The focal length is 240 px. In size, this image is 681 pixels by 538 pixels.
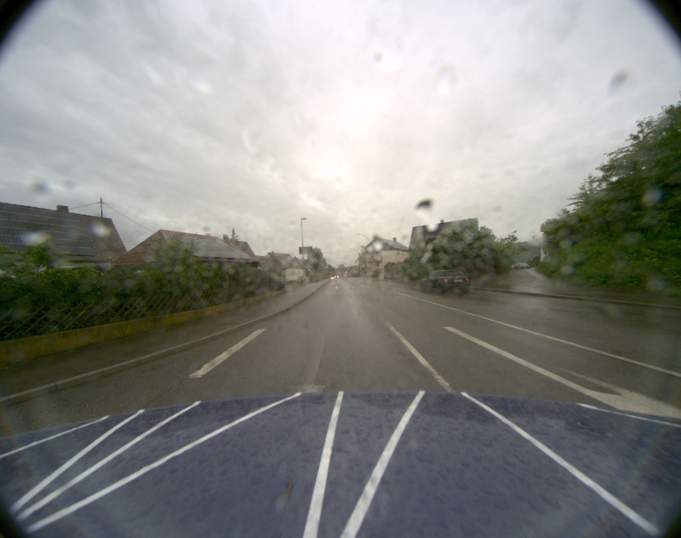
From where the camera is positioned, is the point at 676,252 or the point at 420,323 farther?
the point at 676,252

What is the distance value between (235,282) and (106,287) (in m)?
4.91

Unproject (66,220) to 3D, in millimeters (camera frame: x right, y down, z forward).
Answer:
(-25694, -4812, 22350)

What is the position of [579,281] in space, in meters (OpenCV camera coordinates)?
(13.45, 0.54, 13.54)

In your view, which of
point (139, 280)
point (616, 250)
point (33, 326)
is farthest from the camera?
point (616, 250)

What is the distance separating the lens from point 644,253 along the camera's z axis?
1024cm

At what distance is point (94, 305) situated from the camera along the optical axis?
18.9 feet

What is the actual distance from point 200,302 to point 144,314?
202 centimetres

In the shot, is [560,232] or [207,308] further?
[560,232]

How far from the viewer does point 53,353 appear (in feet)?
16.0

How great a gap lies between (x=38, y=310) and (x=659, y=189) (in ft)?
74.1

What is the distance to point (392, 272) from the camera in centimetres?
3884

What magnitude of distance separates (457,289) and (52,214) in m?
34.2

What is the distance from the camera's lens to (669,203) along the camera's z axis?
35.2 ft

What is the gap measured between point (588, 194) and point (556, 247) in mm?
8597

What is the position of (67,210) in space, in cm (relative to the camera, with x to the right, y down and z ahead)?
(-2629, -589, 2290)

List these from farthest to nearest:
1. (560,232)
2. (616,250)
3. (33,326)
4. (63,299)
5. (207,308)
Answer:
(560,232) > (616,250) > (207,308) > (63,299) > (33,326)

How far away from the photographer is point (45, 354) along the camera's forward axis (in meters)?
4.77

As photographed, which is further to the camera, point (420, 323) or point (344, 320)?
point (344, 320)

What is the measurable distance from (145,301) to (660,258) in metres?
19.2

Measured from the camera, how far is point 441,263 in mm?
23231

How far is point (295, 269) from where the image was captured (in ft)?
121

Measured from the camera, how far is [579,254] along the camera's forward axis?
1528 centimetres
